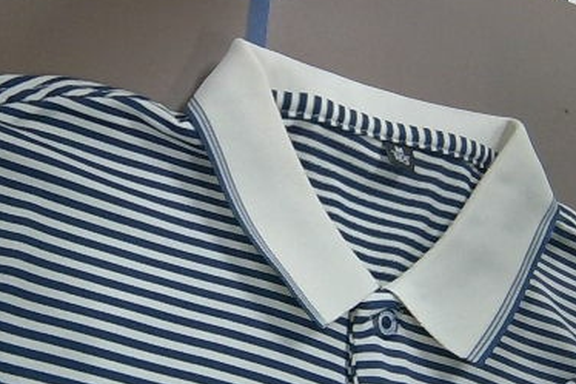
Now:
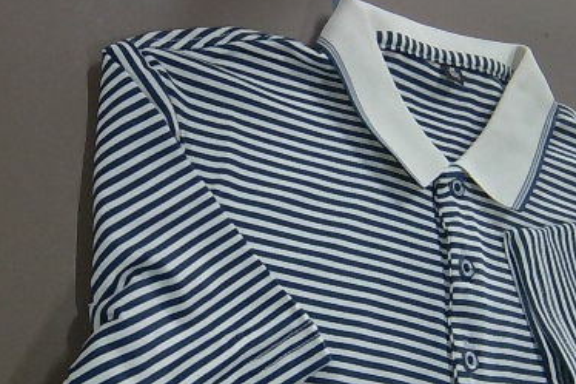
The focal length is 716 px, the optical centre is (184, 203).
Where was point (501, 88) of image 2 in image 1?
[474, 179]
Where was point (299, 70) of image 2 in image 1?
[154, 140]
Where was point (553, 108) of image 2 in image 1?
[551, 211]
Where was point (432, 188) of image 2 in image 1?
[346, 322]
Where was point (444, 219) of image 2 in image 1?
[358, 372]
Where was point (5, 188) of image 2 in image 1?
out of view
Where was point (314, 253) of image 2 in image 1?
out of view
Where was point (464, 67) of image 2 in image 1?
[419, 147]
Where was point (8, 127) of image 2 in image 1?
out of view
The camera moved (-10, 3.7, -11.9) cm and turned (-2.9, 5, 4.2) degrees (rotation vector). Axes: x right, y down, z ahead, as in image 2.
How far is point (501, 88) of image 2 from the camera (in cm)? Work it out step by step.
Same point in image 1: (474, 179)
Lens distortion: small
With the camera's turn undone = (474, 179) rotated by (2.9, -5, -4.2) degrees = (401, 126)
Shift in x = 401 − 501 = -100 px
Pixels from centre = 401 − 184 = 217 px
Depth = (focal length × move right − pixels from centre × move ahead) ÷ shift = (716 × (-10) − 217 × (-11.9)) ÷ (-100) = (-7160 − (-2582.3)) ÷ (-100) = -4577.7 ÷ (-100) = 45.8 cm
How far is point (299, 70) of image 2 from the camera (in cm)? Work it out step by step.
Same point in image 1: (154, 140)
Lens distortion: small
With the camera's turn undone = (154, 140) rotated by (2.9, -5, -4.2) degrees = (85, 107)
Shift in x = 85 − 299 = -214 px
Pixels from centre = 85 − 184 = -99 px
Depth = (focal length × move right − pixels from centre × move ahead) ÷ shift = (716 × (-10) − (-99) × (-11.9)) ÷ (-214) = (-7160 − 1178.1) ÷ (-214) = -8338.1 ÷ (-214) = 39.0 cm
